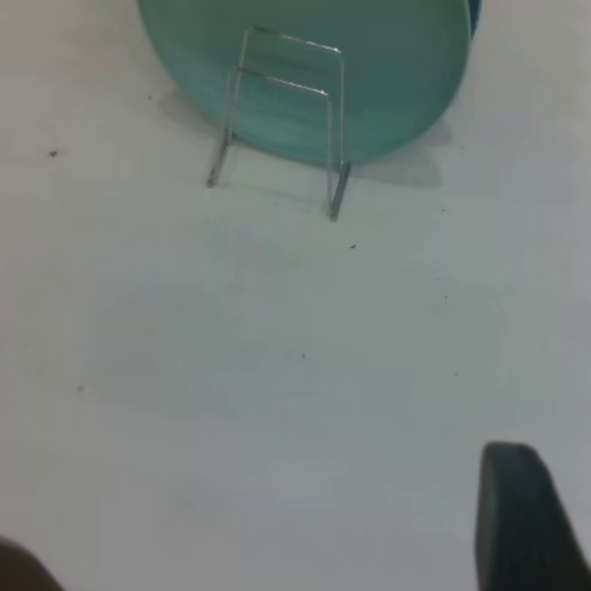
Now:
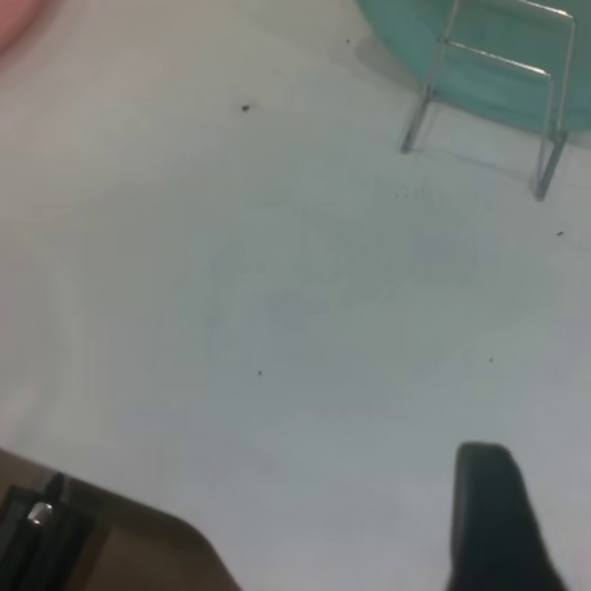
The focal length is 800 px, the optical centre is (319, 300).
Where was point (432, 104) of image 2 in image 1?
[231, 147]
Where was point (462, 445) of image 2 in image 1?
[284, 432]
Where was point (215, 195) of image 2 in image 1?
[27, 231]
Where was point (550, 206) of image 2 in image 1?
[342, 224]
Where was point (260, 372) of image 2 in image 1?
[82, 388]
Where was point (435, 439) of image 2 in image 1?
[259, 431]
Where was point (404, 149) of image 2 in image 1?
[209, 183]
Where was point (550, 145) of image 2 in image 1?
[337, 176]
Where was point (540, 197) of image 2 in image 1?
[333, 217]
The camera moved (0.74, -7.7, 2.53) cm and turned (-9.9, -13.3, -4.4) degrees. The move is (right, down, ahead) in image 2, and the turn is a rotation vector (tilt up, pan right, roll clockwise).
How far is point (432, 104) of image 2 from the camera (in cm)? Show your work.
Match in image 1: (231, 147)
Lens distortion: small
Without the rotation = (231, 147) rotated by (9.9, 13.3, 4.4) degrees = (436, -3)
Parallax in y = -3 − 104 = -107 px
Pixels from centre = -3 − 300 = -303 px
Depth = (focal length × move down − pixels from centre × move ahead) ÷ parallax = (800 × (-7.7) − (-303) × 2.53) ÷ (-107) = (-6160 − (-766.59)) ÷ (-107) = -5393.41 ÷ (-107) = 50.4 cm
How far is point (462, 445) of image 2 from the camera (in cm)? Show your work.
Match in image 1: (284, 432)
Lens distortion: small
Without the rotation = (284, 432) rotated by (9.9, 13.3, 4.4) degrees = (466, 297)
Parallax in y = 297 − 445 = -148 px
Pixels from centre = 297 − 300 = -3 px
Depth = (focal length × move down − pixels from centre × move ahead) ÷ parallax = (800 × (-7.7) − (-3) × 2.53) ÷ (-148) = (-6160 − (-7.59)) ÷ (-148) = -6152.41 ÷ (-148) = 41.6 cm
